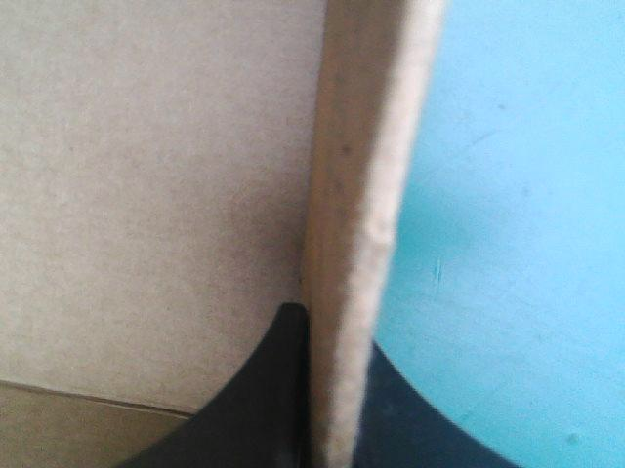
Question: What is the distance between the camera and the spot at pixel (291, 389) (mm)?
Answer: 82 mm

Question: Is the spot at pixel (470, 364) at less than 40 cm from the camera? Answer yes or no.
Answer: yes

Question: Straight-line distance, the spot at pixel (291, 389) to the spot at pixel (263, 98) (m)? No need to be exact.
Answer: 0.10 m

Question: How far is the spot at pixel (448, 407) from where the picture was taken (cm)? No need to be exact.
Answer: 17 cm

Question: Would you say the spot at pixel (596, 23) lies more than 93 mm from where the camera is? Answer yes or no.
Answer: yes

